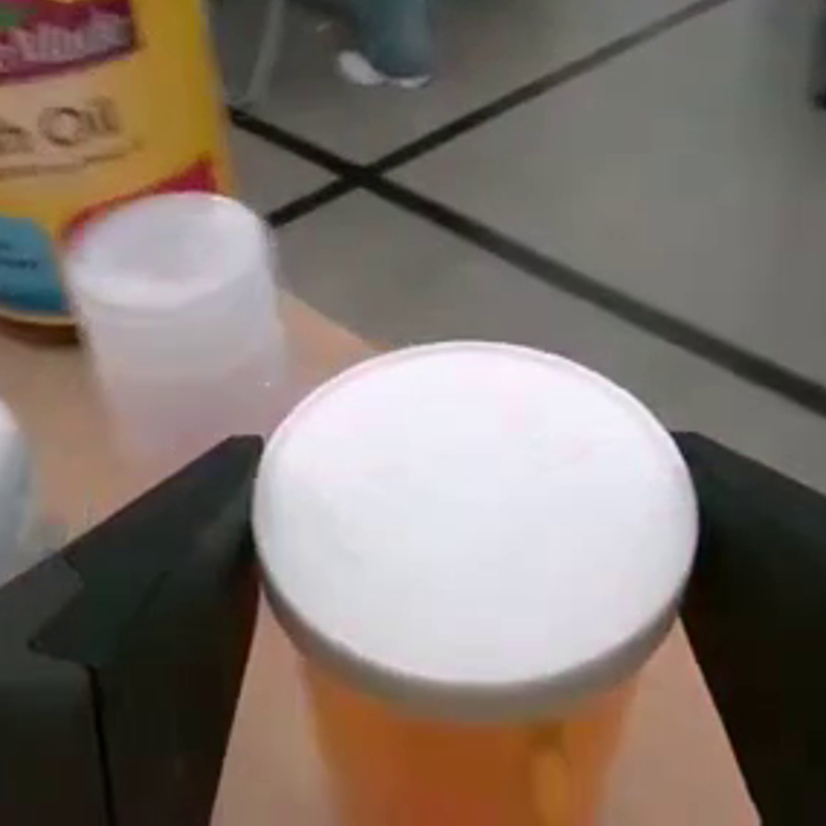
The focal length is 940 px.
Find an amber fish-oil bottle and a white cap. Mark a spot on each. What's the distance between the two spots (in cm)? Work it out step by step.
Amber fish-oil bottle: pixel (15, 44), depth: about 17.6 cm
White cap: pixel (470, 528), depth: about 8.8 cm
Gap in the image plane: about 10.3 cm
Depth gap = 17.6 - 8.8 = 8.8 cm
Straight-line distance = sqrt(gap in the image plane^2 + depth gap^2) = sqrt(10.3^2 + 8.8^2) = 13.5 cm
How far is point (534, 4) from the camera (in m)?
2.99
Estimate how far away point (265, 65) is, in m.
2.75
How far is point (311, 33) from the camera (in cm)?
293.3
